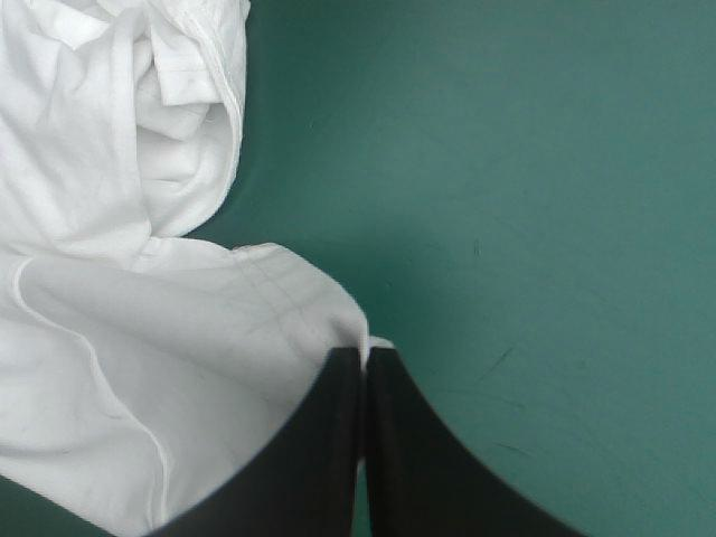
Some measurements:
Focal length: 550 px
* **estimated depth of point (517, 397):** 11 inches
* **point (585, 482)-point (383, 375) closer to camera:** point (383, 375)
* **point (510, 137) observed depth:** 11 inches
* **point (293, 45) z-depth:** 11 inches
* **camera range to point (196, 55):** 10 inches
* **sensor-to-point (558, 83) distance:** 11 inches
